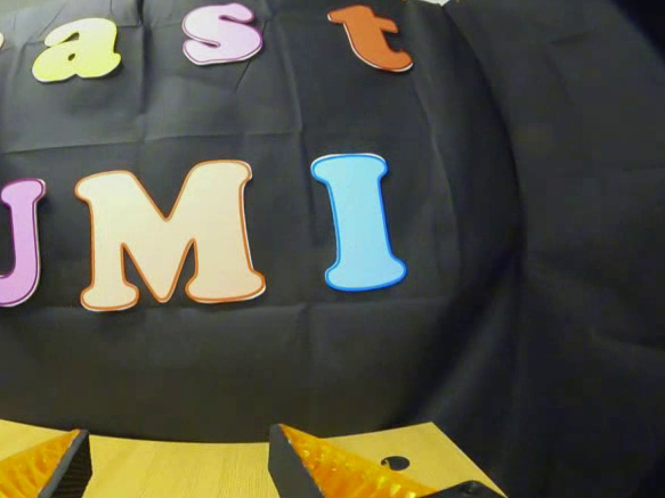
distance camera the point at x=345, y=29
83.1cm
Please tell me the depth of the point at x=143, y=124 as seen from the camera.
64.3cm
100cm — is the point at x=487, y=195 closer than that to the camera? Reply YES or NO.
YES
is the camera less than 50cm away from the point at x=353, y=130
Reply YES or NO.
NO
